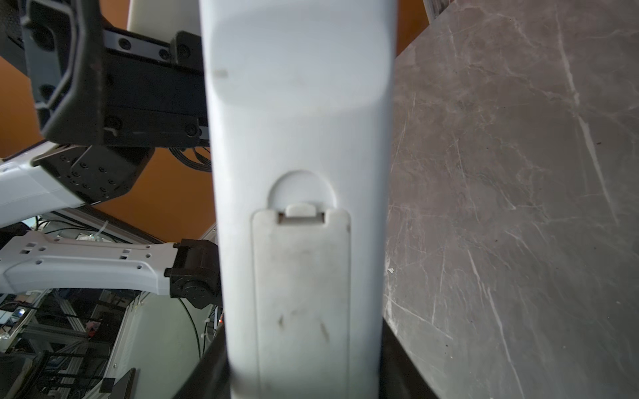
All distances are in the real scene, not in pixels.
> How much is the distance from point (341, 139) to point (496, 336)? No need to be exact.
263 mm.
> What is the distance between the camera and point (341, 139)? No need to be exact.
54 mm.
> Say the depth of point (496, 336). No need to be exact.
207 mm.
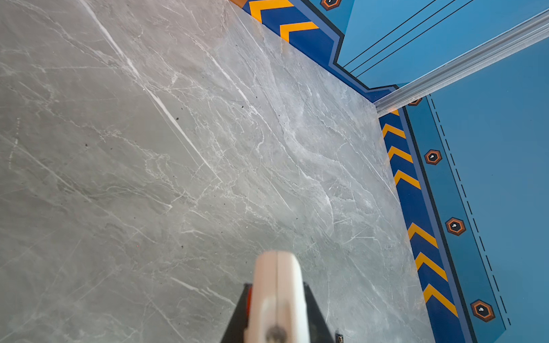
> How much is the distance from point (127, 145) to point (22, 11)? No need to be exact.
139 mm.
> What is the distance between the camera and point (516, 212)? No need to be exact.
554 mm.
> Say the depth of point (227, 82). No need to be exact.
348 mm.
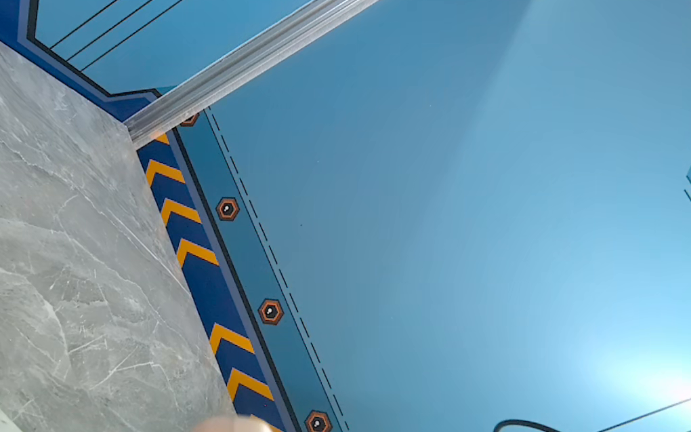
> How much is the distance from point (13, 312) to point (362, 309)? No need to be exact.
567 mm.
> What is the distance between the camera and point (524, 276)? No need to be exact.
801 mm.
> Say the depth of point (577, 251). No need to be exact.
803 mm.
